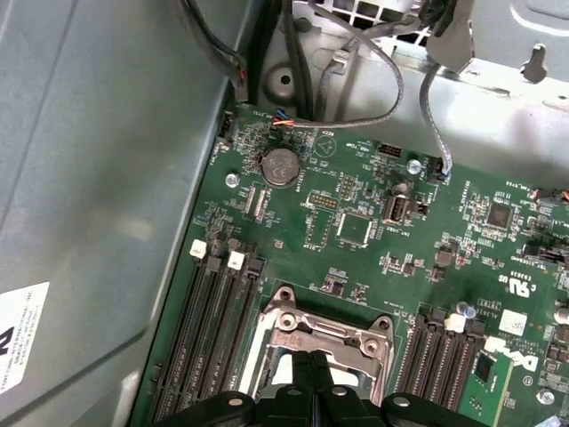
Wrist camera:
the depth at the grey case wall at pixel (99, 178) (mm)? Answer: Somewhere near 106 mm.
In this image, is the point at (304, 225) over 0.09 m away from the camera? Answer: Yes.
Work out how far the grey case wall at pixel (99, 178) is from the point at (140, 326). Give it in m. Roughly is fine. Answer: About 0.10 m, straight-line.
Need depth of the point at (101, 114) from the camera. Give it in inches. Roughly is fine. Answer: Roughly 4 in.
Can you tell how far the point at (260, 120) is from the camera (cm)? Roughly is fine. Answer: Maybe 20 cm.
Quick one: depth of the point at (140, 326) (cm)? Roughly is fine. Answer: 18 cm from the camera.
